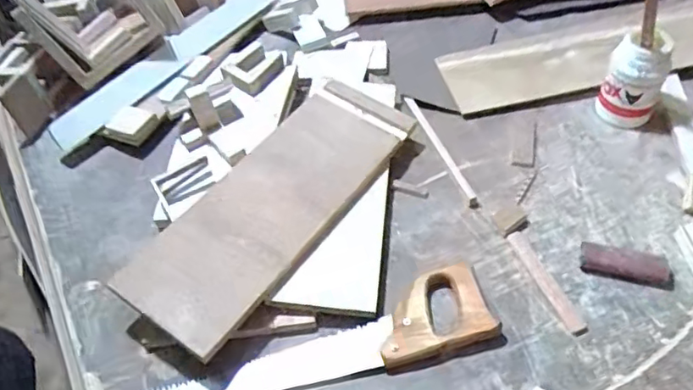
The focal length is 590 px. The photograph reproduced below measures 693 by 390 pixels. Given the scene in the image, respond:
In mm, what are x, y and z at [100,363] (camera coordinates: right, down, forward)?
(-301, 205, 725)

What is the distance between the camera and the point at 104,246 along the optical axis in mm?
819

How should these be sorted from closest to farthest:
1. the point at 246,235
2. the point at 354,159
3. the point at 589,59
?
1. the point at 246,235
2. the point at 354,159
3. the point at 589,59

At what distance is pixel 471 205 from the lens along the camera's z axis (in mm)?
821

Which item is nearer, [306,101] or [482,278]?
[482,278]

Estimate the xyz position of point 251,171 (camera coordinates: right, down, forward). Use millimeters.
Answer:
(-128, -31, 800)

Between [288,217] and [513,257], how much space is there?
0.964 ft

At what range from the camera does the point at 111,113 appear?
3.040ft

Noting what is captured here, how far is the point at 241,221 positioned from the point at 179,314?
0.137 m

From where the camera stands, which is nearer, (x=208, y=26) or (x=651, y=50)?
(x=651, y=50)

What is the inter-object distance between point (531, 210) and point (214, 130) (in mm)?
479

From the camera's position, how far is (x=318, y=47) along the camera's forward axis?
3.359 ft

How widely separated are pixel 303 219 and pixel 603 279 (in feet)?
1.239

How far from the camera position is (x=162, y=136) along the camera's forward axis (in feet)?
3.020

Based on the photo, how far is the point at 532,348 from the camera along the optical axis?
685 millimetres

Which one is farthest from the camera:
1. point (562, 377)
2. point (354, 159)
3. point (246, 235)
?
point (354, 159)

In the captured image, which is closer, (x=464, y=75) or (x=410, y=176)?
(x=410, y=176)

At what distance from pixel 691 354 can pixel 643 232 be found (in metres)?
0.169

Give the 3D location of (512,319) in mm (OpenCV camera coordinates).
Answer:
(197, 148, 707)

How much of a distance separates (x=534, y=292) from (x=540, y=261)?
46 millimetres

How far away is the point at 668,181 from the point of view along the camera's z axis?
2.650ft

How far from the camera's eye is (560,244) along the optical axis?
76.8 centimetres

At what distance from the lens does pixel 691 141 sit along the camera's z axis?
2.774 feet
